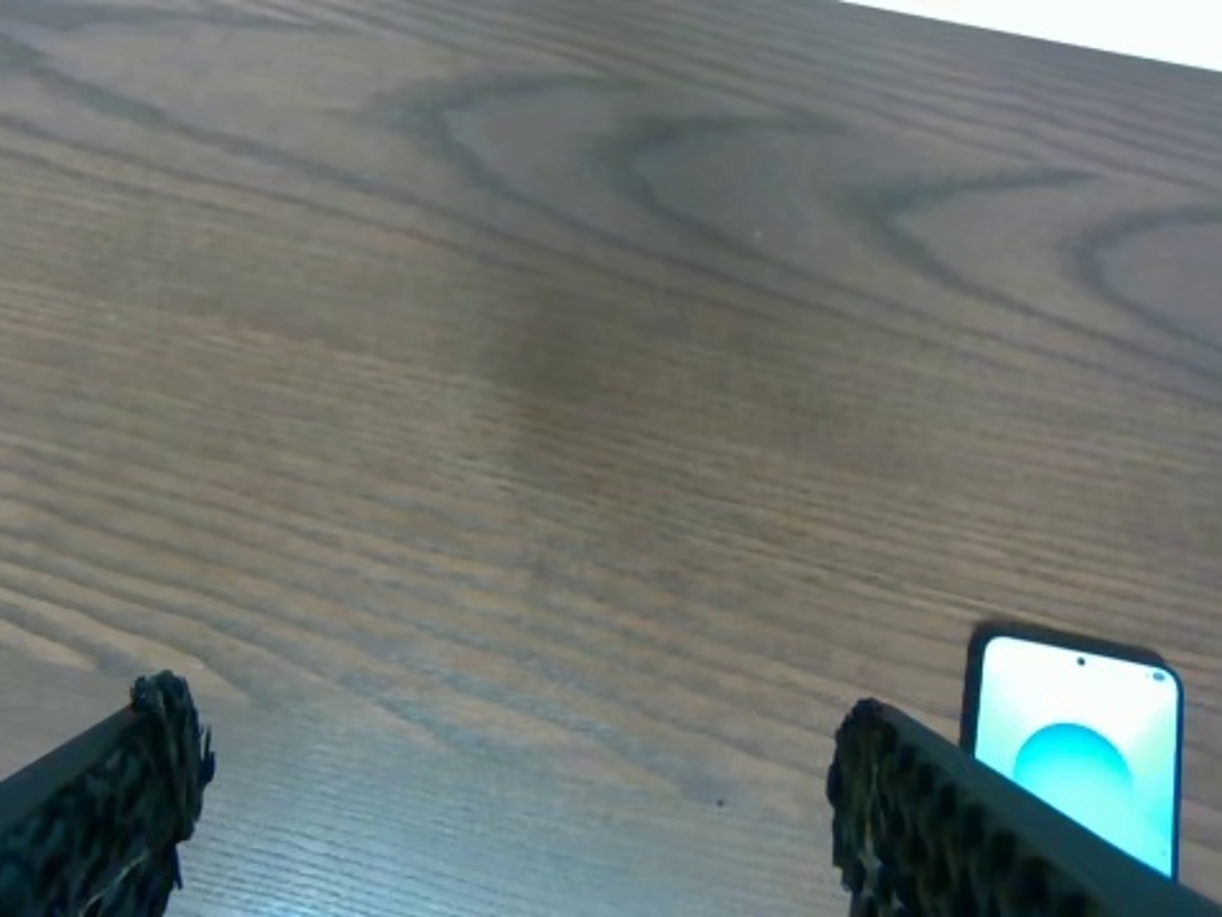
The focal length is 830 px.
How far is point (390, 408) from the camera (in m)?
0.330
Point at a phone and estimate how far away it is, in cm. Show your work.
Pixel: (1075, 699)
Opposite edges: (960, 736), (1181, 760)
Apparent span = sqrt((1181 - 960)^2 + (760 - 736)^2) = 222 px
Real span: about 7.8 cm
Depth = focal length * real span / apparent span = 830 * 7.8 / 222 = 29.2 cm
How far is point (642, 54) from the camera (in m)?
0.367
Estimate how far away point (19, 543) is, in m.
0.316
